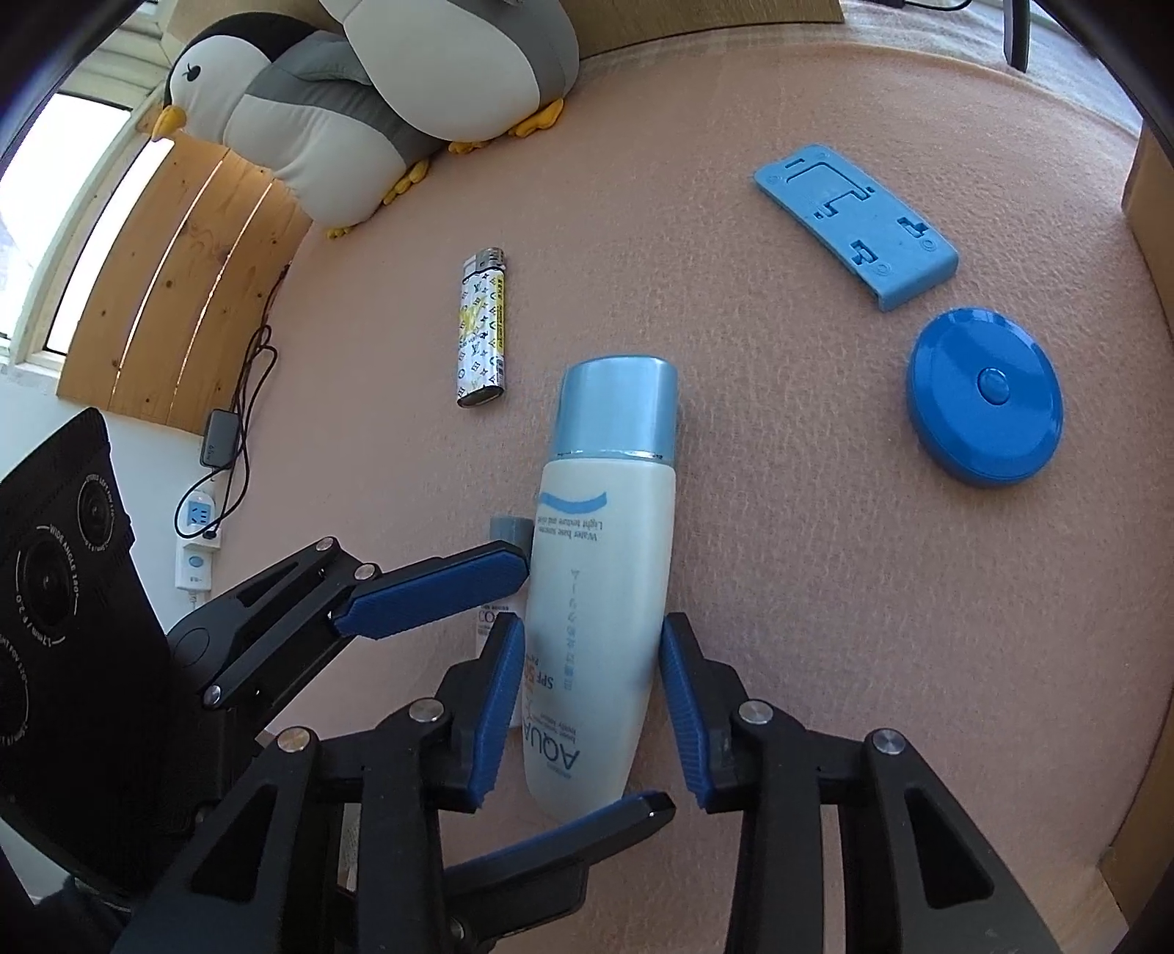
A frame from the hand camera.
width of the pale blue cap located at column 617, row 405 in scene (metres) = 0.03
measured depth of the wooden board located at column 271, row 240 (metres) = 0.40
camera range to the pale blue cap located at column 617, row 405 (metres) = 0.11
